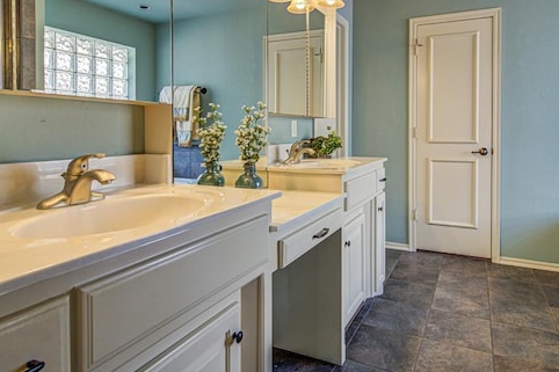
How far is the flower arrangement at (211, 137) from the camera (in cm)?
147.7
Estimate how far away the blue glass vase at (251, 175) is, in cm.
161.5
